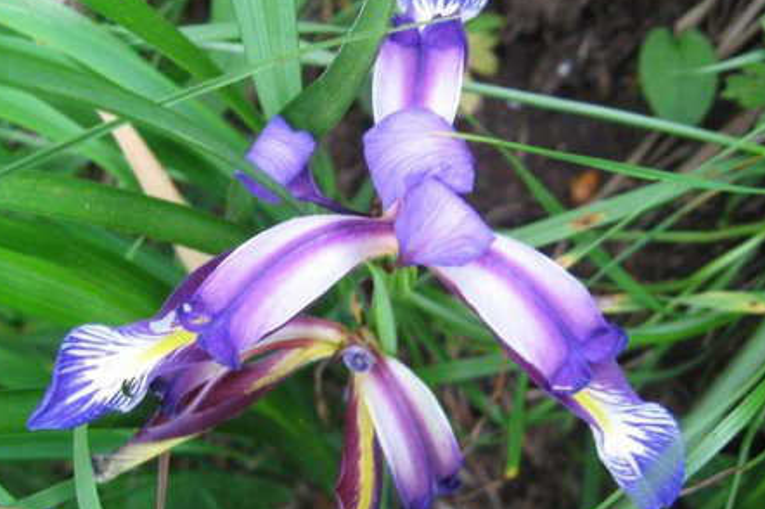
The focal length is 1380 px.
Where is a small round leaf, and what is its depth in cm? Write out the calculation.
Location: (677, 75)
Endpoints: (665, 28), (691, 123)
Apparent span = sqrt((691 - 665)^2 + (123 - 28)^2) = 98 px
Physical span: about 1.6 cm
Depth = focal length * physical span / apparent span = 1380 * 1.6 / 98 = 22.5 cm
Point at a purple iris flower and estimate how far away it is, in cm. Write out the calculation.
Location: (314, 253)
Endpoints: (33, 414), (547, 258)
Apparent span = sqrt((547 - 33)^2 + (414 - 258)^2) = 537 px
Physical span: about 6.2 cm
Depth = focal length * physical span / apparent span = 1380 * 6.2 / 537 = 15.9 cm
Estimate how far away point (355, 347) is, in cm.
17.5
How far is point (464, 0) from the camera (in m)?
0.170
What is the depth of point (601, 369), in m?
0.163
